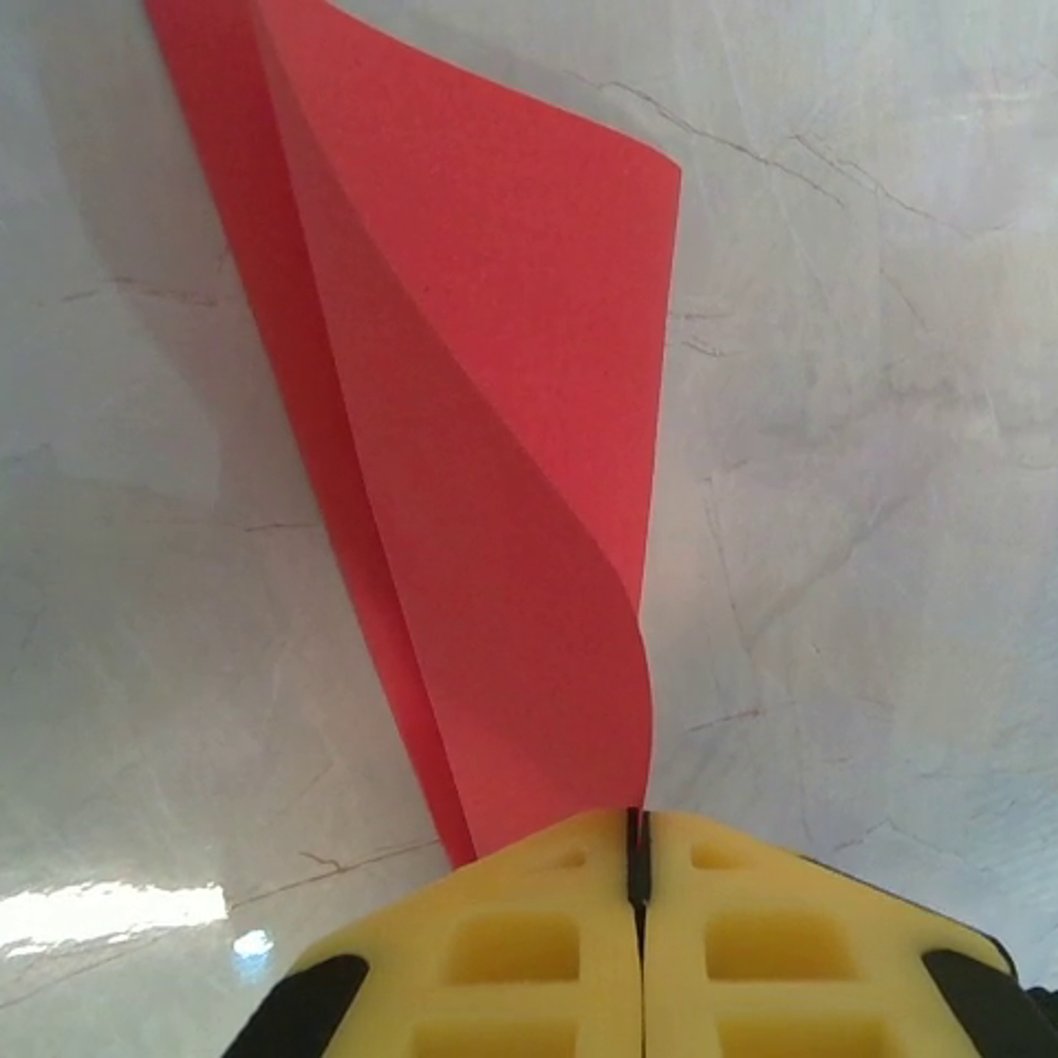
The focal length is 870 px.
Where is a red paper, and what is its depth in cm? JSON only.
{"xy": [466, 358], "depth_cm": 12.2}
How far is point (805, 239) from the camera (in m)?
0.172
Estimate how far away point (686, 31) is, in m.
0.142
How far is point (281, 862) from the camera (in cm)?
12.2
